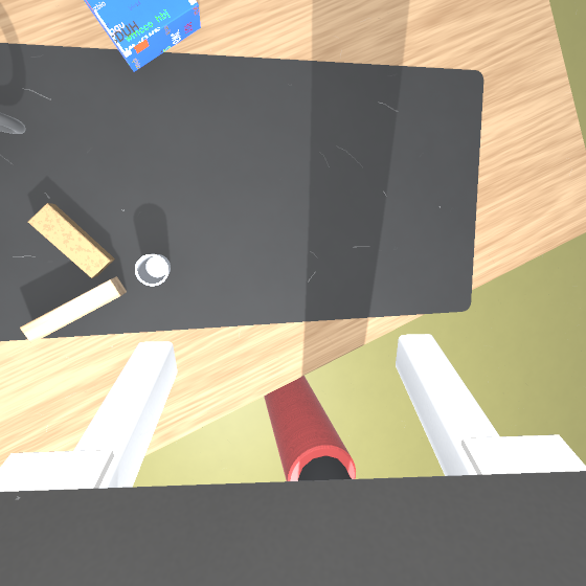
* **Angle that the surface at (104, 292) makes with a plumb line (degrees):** 90°
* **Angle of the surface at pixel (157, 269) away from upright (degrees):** 90°
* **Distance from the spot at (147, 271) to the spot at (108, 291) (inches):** 1.8 inches
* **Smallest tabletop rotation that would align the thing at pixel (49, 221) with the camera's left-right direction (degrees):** 47°
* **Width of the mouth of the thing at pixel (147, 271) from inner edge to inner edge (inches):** 1.1 inches
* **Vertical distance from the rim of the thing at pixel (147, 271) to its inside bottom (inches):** 1.4 inches
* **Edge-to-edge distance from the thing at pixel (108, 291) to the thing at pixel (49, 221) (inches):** 0.4 inches
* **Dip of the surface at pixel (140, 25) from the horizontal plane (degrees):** 0°
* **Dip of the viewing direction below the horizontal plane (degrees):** 76°
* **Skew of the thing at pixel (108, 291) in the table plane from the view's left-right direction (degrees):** 28°
